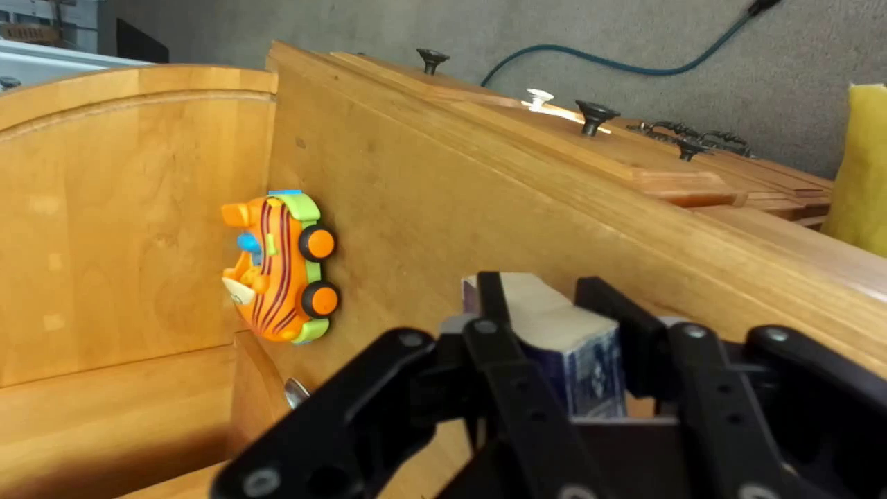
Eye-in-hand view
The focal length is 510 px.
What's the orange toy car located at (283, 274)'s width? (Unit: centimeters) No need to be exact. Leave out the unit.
8
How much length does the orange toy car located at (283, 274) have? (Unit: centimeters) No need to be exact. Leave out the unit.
12
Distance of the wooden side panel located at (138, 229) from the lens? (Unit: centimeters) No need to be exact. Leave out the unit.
43
